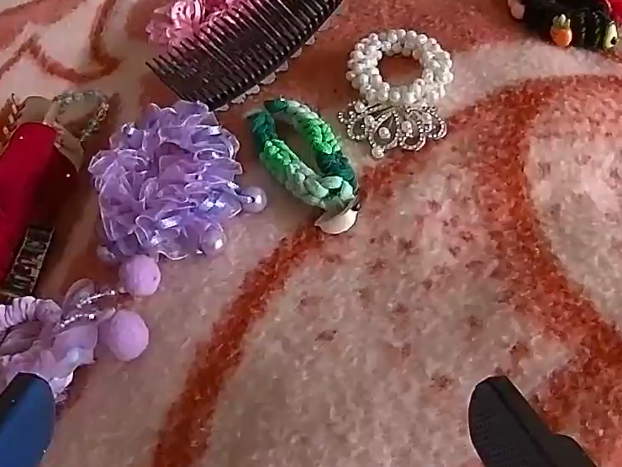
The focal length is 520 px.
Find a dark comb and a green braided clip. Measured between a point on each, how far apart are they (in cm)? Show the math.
Dark comb: at (254, 43), depth: about 28.6 cm
Green braided clip: at (329, 188), depth: about 20.2 cm
Offset across the image: about 9.6 cm
Depth offset = 28.6 - 20.2 = 8.4 cm
Distance = sqrt(offset across the image^2 + depth offset^2) = sqrt(9.6^2 + 8.4^2) = 12.8 cm
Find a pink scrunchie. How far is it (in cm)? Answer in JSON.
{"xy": [193, 13], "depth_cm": 31.4}
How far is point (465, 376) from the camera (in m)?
0.14
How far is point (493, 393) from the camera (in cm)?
9.1
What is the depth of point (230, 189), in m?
0.21
